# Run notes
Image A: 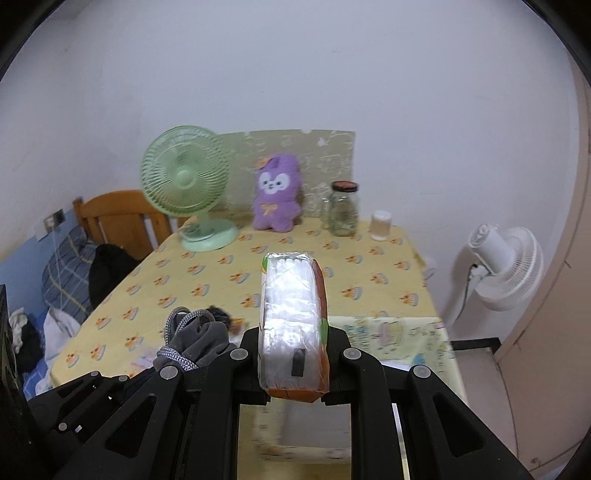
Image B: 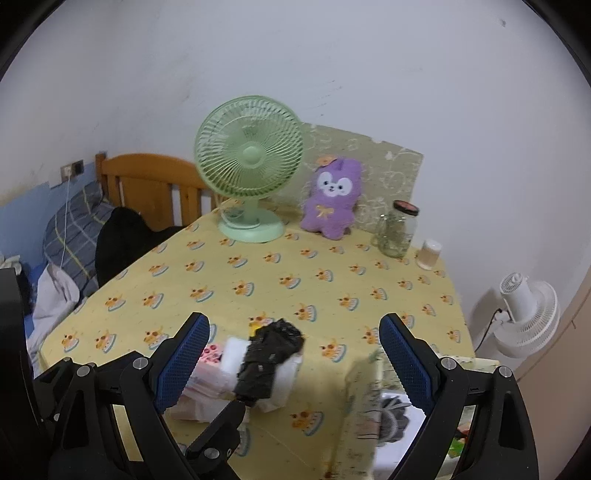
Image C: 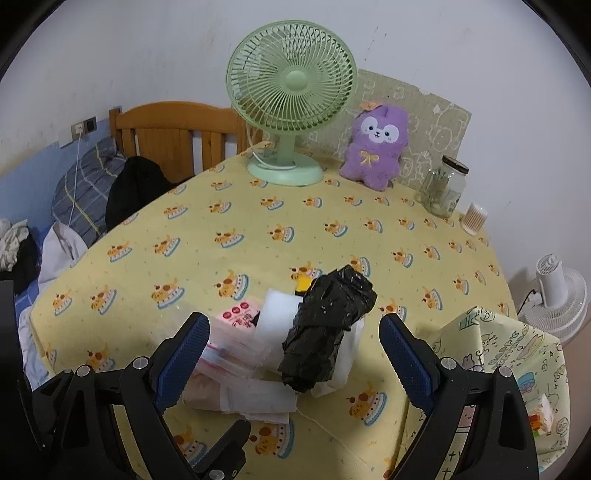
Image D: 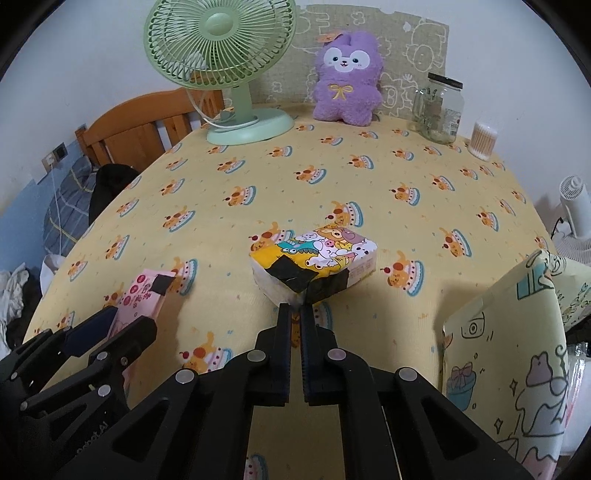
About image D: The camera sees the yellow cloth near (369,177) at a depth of 26 centimeters.
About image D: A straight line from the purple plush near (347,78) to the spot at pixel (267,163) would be 24 centimeters long.
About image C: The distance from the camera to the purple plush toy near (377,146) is 44 centimeters.
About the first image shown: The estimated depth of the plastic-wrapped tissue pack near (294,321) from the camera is 8 centimeters.
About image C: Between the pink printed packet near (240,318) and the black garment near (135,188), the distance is 70 centimeters.
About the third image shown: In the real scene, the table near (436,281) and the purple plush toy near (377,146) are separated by 32 centimeters, point to point.
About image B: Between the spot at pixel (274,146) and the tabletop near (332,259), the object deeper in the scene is the tabletop near (332,259).
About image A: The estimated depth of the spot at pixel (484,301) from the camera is 51 centimeters.
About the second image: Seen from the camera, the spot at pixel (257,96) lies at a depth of 33 centimeters.
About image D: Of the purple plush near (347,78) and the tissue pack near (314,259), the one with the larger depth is the purple plush.
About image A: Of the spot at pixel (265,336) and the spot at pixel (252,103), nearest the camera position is the spot at pixel (265,336).
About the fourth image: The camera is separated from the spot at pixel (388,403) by 6 centimeters.
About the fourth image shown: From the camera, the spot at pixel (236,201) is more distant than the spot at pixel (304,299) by 12 centimeters.
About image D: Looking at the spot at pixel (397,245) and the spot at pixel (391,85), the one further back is the spot at pixel (391,85).
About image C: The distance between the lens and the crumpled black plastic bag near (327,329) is 15 centimeters.
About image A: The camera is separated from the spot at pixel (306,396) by 7 centimeters.
